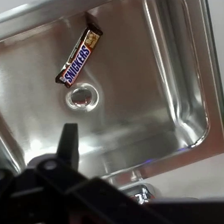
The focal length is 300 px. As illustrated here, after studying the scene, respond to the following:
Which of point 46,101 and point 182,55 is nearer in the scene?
point 182,55

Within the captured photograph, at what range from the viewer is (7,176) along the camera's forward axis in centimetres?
10.8

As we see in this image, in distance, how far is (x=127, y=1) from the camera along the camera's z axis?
526 mm

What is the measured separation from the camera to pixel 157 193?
0.61 metres

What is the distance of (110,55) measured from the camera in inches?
22.49

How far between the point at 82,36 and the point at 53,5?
0.13 meters

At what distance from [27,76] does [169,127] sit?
30.4cm

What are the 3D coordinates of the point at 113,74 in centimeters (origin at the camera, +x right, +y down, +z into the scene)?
(0.4, -7.5, 59.0)

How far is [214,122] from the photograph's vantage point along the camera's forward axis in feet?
1.78

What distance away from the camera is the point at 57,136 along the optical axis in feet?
2.10

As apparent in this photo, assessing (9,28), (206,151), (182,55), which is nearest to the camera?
(9,28)

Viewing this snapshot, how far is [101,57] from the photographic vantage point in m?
0.57

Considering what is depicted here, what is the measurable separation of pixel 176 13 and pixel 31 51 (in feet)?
0.87

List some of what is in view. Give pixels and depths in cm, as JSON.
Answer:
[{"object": "steel sink", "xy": [209, 78], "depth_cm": 50.0}, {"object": "round drain", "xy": [82, 97], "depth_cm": 60.4}]

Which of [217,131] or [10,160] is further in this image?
[10,160]

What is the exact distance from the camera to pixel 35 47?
543 mm

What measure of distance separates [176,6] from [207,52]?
8.7 centimetres

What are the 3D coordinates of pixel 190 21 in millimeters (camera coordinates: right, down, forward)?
(118, -136, 449)
